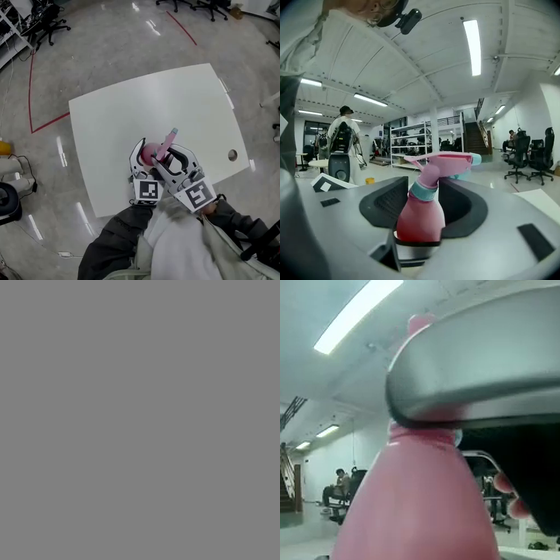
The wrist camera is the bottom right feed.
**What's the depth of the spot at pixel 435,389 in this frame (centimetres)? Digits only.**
5

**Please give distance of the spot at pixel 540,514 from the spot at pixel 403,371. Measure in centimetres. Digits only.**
10

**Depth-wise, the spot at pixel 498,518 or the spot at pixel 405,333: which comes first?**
spot at pixel 405,333

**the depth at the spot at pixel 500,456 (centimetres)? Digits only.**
9

